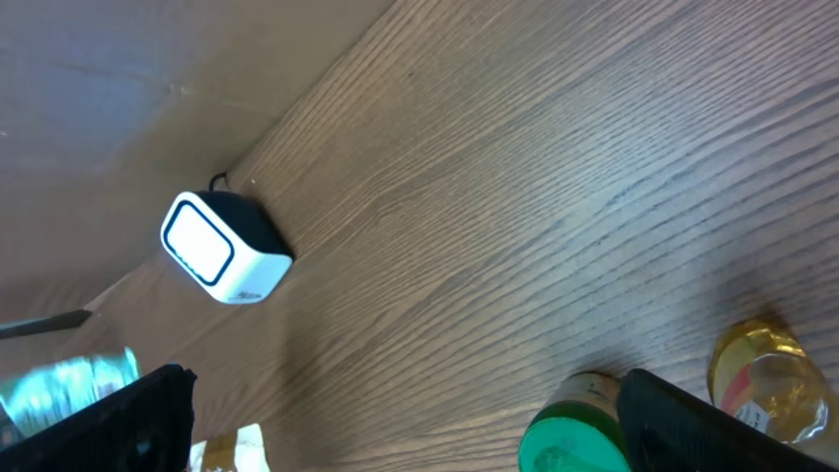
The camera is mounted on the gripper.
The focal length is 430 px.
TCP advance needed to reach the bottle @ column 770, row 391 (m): 0.079
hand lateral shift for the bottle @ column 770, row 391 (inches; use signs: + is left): -6.6
